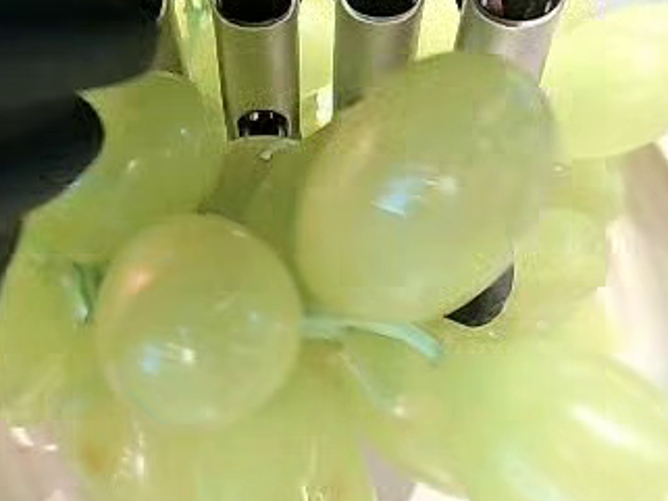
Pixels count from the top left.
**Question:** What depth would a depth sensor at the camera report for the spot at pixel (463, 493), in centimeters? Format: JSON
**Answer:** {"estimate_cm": 10.3}

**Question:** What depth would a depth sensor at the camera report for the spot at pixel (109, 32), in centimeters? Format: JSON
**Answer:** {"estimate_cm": 5.5}

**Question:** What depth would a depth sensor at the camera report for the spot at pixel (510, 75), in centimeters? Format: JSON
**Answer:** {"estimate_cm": 8.5}

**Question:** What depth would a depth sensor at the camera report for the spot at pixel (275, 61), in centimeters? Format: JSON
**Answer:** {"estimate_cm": 12.2}

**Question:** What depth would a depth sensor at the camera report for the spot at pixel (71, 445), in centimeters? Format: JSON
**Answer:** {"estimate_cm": 11.6}

